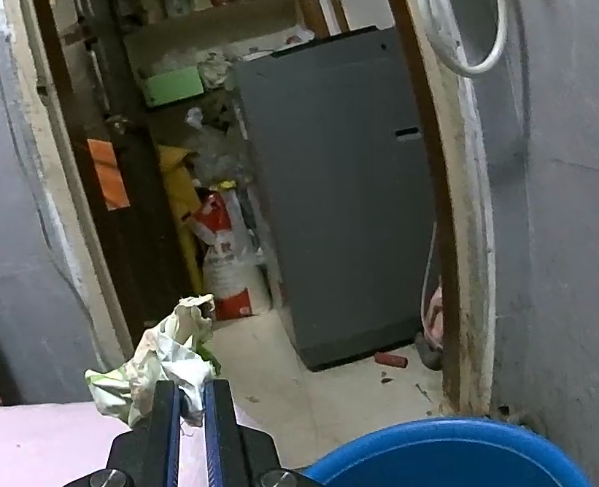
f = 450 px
How much distance separates the camera from the point at column 211, row 192 (m)? Format: JSON
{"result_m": 1.684}

How much distance separates the camera from the point at column 513, row 163 (m)? Format: JSON
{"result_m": 0.761}

How much distance separates the camera from the point at column 460, row 231 (m)? Format: JSON
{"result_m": 0.830}

How much distance separates the camera from the point at column 39, row 14 (m)? Format: JSON
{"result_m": 0.662}

